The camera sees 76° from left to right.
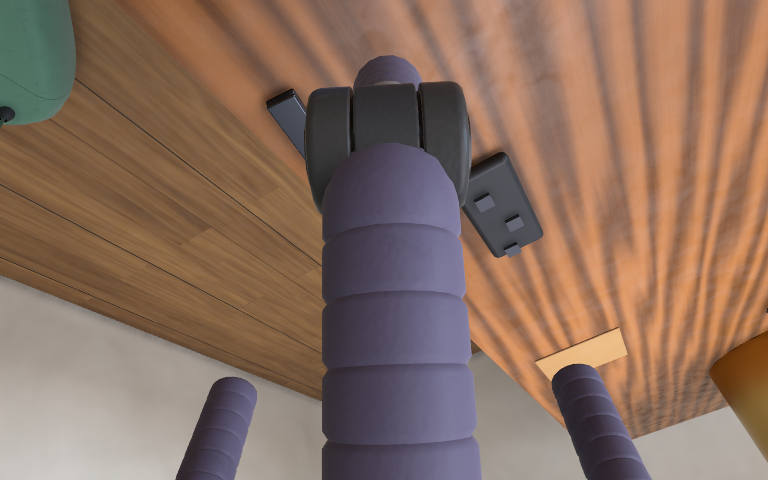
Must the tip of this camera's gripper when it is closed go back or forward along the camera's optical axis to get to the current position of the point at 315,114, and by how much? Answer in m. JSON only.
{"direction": "back", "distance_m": 0.084}

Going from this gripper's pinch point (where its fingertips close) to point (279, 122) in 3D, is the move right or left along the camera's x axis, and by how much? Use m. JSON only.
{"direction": "left", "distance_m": 0.104}

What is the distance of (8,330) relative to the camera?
155.4cm

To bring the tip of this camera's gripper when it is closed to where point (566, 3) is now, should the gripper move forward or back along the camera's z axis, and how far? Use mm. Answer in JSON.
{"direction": "forward", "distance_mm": 322}

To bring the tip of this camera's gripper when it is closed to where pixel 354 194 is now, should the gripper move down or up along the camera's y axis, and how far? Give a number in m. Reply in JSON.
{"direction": "up", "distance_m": 0.022}

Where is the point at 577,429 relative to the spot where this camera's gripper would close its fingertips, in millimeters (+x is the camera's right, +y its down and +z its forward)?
(46, 31, -5)

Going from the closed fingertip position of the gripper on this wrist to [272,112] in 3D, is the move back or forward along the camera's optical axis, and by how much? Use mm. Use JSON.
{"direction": "forward", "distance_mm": 329}

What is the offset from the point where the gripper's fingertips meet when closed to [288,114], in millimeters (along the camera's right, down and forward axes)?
(-94, -136, 334)

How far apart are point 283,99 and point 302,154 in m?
0.068

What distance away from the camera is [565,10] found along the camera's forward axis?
1.505 feet

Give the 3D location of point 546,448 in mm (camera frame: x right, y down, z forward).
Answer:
(836, 1073, 2538)

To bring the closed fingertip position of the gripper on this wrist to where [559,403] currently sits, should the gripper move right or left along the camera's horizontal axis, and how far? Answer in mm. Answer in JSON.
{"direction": "right", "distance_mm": 45}

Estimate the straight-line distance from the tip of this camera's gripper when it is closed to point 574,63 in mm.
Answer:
468

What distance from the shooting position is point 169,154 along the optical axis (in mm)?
1396

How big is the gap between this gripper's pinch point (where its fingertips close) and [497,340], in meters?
0.922

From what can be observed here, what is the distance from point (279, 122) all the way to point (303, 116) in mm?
24

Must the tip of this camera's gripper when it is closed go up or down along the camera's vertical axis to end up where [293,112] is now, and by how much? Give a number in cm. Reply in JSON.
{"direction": "up", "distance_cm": 13.8}

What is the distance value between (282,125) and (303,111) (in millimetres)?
25

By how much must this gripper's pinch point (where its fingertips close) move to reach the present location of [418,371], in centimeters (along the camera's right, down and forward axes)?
(-0.1, -0.7, -9.2)

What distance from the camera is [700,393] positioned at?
1.746 m
